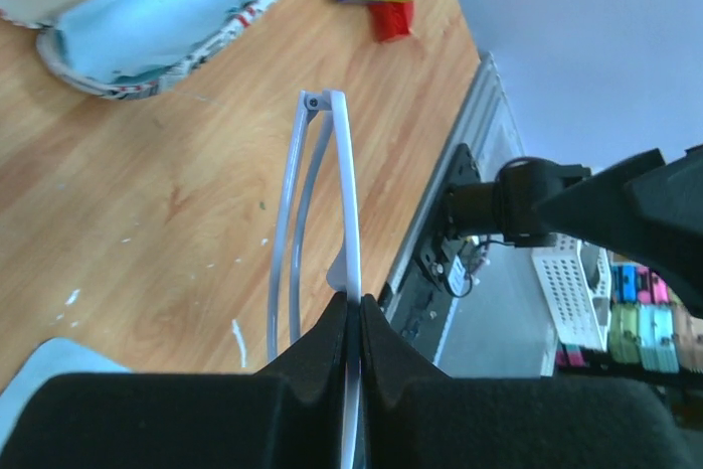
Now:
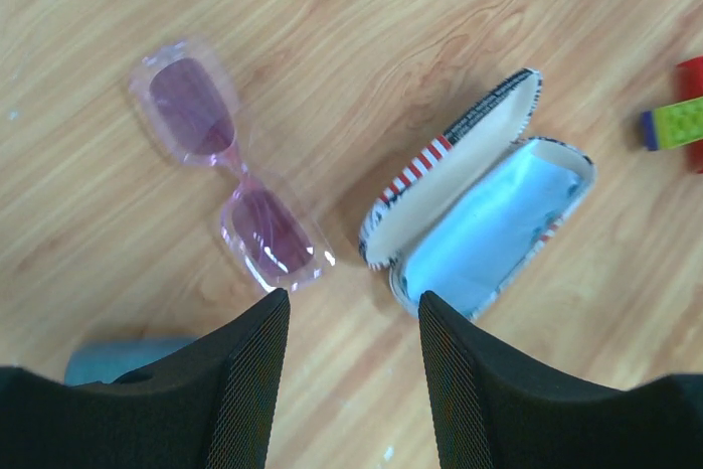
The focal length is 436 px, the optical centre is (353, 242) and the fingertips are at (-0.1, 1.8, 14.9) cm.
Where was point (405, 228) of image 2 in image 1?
out of view
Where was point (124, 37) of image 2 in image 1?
out of view
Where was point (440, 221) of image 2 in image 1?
out of view
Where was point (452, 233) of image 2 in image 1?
[125, 7]
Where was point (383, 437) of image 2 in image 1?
[63, 276]
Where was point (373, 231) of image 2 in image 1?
out of view
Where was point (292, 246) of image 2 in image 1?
out of view
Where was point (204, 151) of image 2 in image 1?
out of view
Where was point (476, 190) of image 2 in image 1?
out of view
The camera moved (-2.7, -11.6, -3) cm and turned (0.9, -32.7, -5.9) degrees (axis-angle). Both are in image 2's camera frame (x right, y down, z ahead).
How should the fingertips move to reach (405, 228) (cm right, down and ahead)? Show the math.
In image 1: out of view, so can't triangulate
Depth by eye ~ 25.8 cm
Right of the camera = (x - centre x) * depth / focal length = (405 - 353) * 25.8 / 436 = 3.1 cm
Down from the camera = (y - centre y) * depth / focal length = (228 - 242) * 25.8 / 436 = -0.8 cm
From the fingertips = (right, down, depth) - fingertips = (3.1, -0.8, 25.8) - (-0.1, 1.8, 14.9) = (3.2, -2.6, 10.9) cm
Is that point where the fingertips would close? no
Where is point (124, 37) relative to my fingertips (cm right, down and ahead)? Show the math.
In image 1: out of view, so can't triangulate
Depth by eye ~ 23.0 cm
Right of the camera ~ -12.3 cm
Down from the camera ~ -11.0 cm
From the fingertips = (right, down, depth) - fingertips = (-12.3, -11.0, 23.0) - (-0.1, 1.8, 14.9) = (-12.2, -12.8, 8.1) cm
Is that point where the fingertips would close? no
